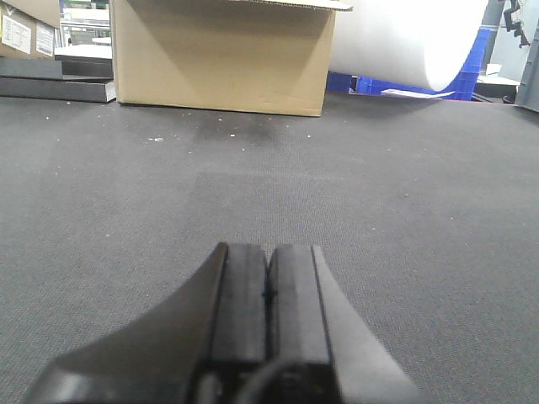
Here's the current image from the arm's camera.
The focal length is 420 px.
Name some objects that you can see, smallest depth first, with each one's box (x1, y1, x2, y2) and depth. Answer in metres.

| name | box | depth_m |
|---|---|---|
| brown cardboard box | [111, 0, 334, 116] | 0.856 |
| brown cardboard box | [0, 0, 60, 59] | 0.925 |
| white plastic roll | [330, 0, 488, 91] | 0.962 |
| blue plastic crate | [326, 72, 352, 93] | 1.274 |
| blue plastic crate | [356, 29, 492, 101] | 1.466 |

